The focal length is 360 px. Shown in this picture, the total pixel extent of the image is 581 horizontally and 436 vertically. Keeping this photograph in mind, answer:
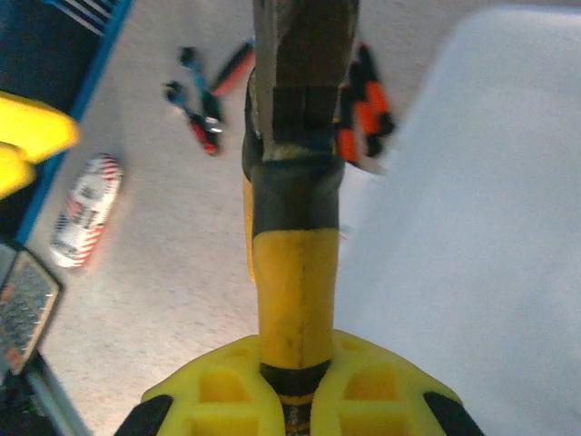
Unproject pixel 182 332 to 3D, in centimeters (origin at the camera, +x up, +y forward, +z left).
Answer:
(-11.4, 36.4, 11.3)

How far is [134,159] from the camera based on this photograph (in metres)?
0.485

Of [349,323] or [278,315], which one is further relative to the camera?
[349,323]

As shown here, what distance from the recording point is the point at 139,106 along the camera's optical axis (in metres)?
0.510

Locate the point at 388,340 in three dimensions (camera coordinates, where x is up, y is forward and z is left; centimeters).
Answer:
(-8.4, 25.2, -6.9)

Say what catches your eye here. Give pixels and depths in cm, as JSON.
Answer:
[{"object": "yellow-handled pliers", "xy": [296, 290], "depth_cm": 6.0}]

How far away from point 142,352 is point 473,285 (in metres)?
0.339

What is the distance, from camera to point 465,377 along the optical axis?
0.730 ft

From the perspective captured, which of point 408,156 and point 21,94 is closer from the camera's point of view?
point 408,156

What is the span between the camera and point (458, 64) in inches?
8.28

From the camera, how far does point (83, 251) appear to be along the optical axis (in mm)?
474

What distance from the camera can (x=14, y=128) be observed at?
0.671 ft

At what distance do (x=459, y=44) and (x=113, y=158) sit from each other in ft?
1.443

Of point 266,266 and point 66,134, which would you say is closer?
point 266,266

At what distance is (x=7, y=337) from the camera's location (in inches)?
20.55

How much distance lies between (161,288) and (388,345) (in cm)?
26.0

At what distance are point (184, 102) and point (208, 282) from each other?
0.769 ft

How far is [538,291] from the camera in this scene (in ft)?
0.699
